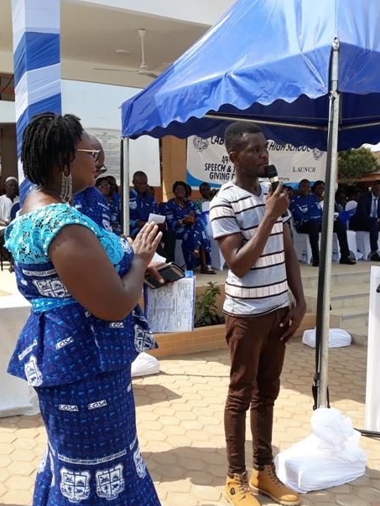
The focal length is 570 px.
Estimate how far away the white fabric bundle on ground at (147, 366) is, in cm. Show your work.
Opposite edges: (131, 366), (160, 366)
Actual size ≈ 27.5 cm
Size in pixels = 160 − 131 = 29 px
Depth = focal length × actual size / size in pixels = 570 × 27.5 / 29 = 540.5 cm
